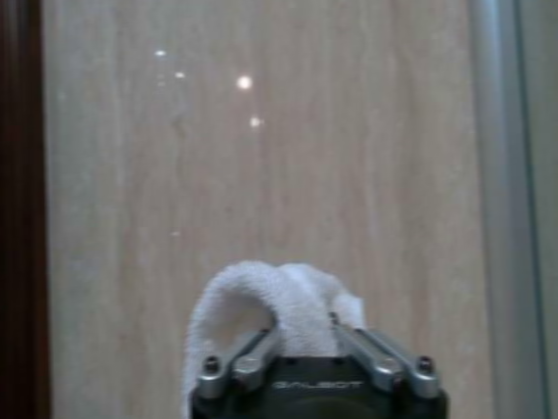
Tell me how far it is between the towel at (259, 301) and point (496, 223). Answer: 28.7 centimeters
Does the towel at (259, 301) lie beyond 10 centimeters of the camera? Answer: yep
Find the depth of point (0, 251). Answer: 34.8 centimeters
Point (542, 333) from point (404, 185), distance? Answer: 17.4 centimeters
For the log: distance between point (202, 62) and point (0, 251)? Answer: 26.3 centimeters
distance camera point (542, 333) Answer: 30.6 centimeters
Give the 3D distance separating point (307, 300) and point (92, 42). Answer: 35.8 centimeters
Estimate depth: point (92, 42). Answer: 37.5 centimeters
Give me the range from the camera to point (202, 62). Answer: 37.0 centimeters
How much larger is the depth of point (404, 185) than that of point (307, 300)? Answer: 19.1 centimeters
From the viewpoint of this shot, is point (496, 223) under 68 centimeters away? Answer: yep
